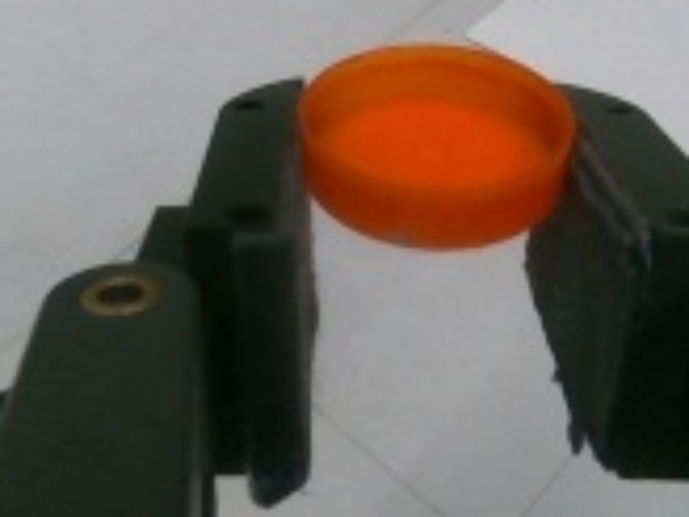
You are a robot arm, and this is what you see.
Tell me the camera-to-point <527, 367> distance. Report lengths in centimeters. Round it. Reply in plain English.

Its depth is about 17 cm.

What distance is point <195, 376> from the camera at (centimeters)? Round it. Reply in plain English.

Estimated at 7 cm.

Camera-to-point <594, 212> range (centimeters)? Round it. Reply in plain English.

That's 9 cm.

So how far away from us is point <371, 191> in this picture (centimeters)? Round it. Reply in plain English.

9 cm or so.

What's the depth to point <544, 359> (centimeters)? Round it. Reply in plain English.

17 cm from the camera.

